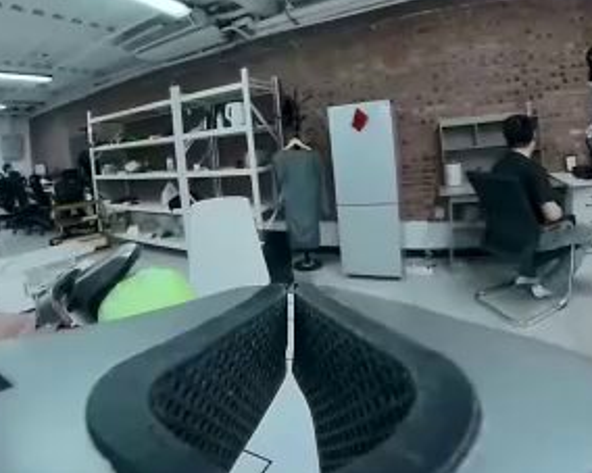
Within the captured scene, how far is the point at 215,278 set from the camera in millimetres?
576

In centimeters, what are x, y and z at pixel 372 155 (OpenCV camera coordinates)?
(61.4, -62.6, 243.0)

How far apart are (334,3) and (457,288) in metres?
2.647

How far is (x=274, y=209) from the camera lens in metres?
3.264

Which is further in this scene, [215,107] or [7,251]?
[7,251]

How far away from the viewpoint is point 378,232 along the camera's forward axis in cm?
262.2

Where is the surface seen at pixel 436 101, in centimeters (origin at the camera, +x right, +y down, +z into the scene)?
(132.8, -118.4, 259.3)

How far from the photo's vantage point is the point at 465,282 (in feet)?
8.094

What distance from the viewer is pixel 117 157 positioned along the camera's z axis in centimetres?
440.7

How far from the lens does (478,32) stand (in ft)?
7.223

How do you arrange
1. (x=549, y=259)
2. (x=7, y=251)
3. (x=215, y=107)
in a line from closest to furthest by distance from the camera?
1. (x=549, y=259)
2. (x=215, y=107)
3. (x=7, y=251)

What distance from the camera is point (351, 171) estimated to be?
8.363ft

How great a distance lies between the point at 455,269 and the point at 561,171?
1292 mm

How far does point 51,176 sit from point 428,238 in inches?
264.47

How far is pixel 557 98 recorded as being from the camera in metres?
2.125

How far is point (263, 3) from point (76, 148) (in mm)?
4321

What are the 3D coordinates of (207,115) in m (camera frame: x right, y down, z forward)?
(-1.061, -1.388, 3.446)

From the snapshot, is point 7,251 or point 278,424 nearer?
point 278,424

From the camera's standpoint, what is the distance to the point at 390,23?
2494mm

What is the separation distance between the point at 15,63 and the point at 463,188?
6.212m

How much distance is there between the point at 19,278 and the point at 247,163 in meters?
2.480

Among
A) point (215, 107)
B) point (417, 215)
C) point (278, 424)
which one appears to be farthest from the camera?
point (215, 107)

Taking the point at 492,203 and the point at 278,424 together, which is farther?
the point at 492,203
